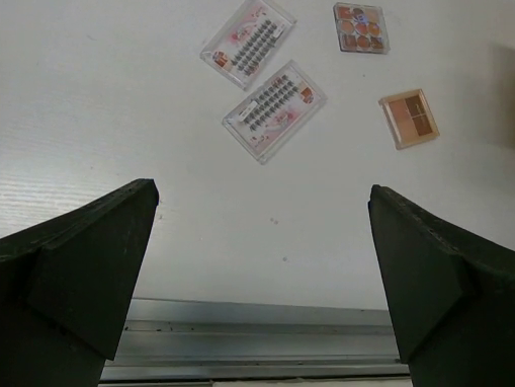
Imagine wiping the image blank with a sideways stroke beginning at the left border. Does the palettes vanish ahead of the centre point? Answer: no
If a laser pointer's dot moved from the packets at <248, 53> to the palettes on a screen displaying this picture, would it travel left or right? Answer: right
